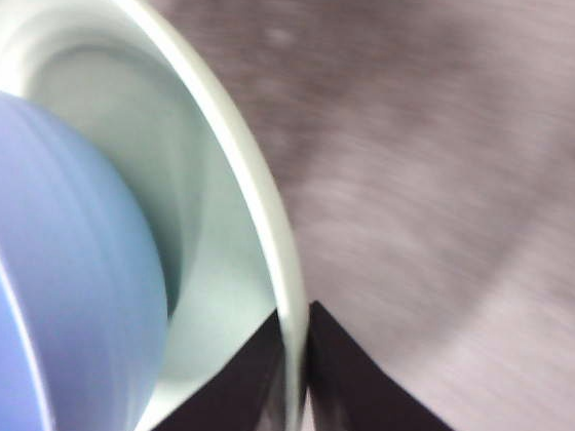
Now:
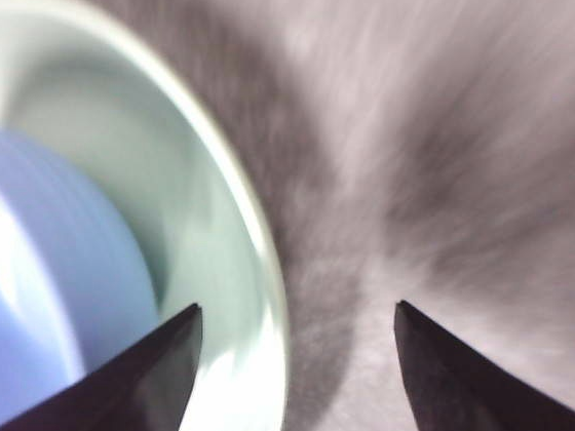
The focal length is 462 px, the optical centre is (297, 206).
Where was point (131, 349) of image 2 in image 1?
on the gripper
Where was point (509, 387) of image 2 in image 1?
on the gripper
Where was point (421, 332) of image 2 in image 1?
on the gripper
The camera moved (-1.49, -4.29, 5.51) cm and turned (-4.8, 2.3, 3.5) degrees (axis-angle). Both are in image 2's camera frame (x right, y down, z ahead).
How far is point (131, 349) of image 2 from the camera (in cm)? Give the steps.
In image 1: it moves with the camera, so can't triangulate
Depth ≈ 9.6 cm
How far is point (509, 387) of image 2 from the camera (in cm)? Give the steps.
In image 1: it moves with the camera, so can't triangulate
Depth ≈ 8.0 cm
